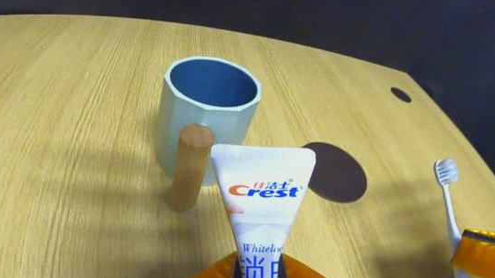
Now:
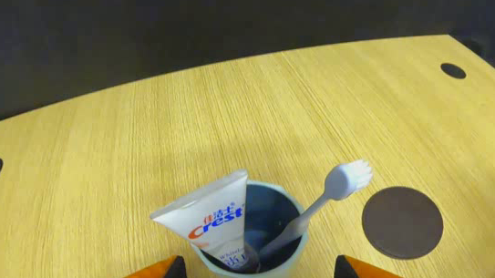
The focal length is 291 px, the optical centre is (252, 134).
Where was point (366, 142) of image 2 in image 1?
[312, 110]
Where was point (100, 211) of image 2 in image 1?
[60, 91]
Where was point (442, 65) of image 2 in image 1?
[392, 88]
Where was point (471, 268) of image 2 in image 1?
[390, 230]
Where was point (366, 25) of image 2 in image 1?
[340, 34]
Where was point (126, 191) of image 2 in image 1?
[90, 83]
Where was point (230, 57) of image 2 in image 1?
[218, 23]
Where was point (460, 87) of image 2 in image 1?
[403, 106]
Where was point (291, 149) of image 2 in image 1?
hidden
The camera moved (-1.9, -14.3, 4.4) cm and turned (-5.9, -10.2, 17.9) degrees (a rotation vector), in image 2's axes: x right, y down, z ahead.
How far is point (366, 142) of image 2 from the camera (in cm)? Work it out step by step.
Same point in image 1: (312, 110)
Lens distortion: too large to triangulate
Estimated depth ~ 38.5 cm
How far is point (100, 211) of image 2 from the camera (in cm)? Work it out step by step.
Same point in image 1: (60, 91)
Lens distortion: too large to triangulate
Estimated depth ~ 33.2 cm
